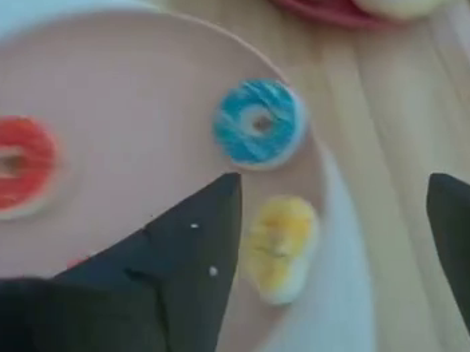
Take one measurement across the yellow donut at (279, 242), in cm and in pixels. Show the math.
True size ≈ 4.6 cm
Opposite edges: (262, 297), (297, 197)
Size in the image = √((297 − 262)² + (297 − 197)²) = 106 px
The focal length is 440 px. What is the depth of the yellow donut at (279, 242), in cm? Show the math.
Depth = focal length × true size ÷ size in the image = 440 × 4.6 ÷ 106 = 19.1 cm
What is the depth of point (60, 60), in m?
0.23
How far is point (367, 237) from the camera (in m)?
0.24
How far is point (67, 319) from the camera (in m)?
0.04
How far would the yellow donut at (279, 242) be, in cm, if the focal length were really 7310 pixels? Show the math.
Depth = focal length × true size ÷ size in the image = 7310 × 4.6 ÷ 106 = 317.2 cm
